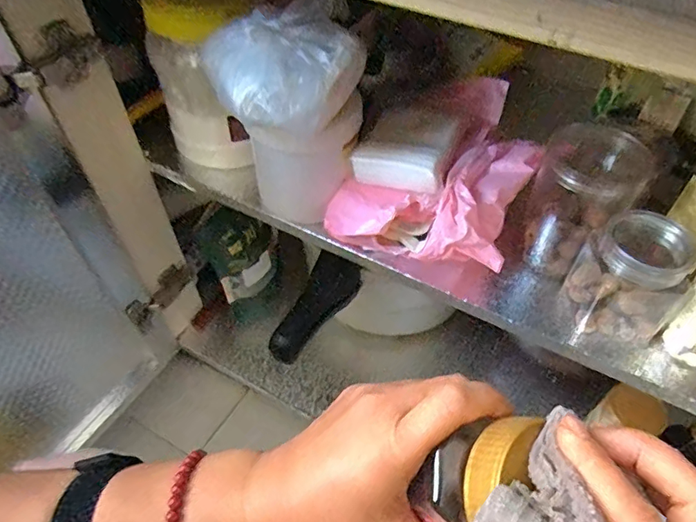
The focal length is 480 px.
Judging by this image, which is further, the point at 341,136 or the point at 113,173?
the point at 113,173

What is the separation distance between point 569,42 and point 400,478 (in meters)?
0.198

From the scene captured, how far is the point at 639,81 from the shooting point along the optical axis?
520 mm

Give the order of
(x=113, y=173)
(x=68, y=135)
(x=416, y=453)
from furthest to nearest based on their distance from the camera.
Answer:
(x=113, y=173), (x=68, y=135), (x=416, y=453)

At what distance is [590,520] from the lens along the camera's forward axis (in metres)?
0.159

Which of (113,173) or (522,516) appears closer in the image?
(522,516)

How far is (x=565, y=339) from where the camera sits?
0.416 meters

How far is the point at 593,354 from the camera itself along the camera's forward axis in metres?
0.404

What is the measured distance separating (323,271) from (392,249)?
0.151m

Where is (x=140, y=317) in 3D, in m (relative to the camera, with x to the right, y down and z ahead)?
(-0.281, 0.076, 0.665)

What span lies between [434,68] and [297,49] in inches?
9.65

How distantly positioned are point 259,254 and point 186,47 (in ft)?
1.038

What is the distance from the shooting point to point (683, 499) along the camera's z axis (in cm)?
17.4

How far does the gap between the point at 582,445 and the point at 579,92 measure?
19.17 inches

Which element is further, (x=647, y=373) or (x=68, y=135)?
(x=68, y=135)

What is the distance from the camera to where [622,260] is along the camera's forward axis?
1.218 ft

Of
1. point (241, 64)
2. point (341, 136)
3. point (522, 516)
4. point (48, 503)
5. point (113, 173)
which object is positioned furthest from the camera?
point (113, 173)

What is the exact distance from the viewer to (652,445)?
190mm

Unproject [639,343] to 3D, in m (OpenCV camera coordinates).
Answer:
(0.255, 0.072, 0.407)

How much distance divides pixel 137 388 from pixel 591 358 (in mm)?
611

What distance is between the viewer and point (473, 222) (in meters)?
0.416

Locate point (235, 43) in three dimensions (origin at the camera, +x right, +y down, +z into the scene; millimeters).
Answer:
(-89, -172, 383)

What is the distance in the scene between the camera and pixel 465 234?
40.6cm
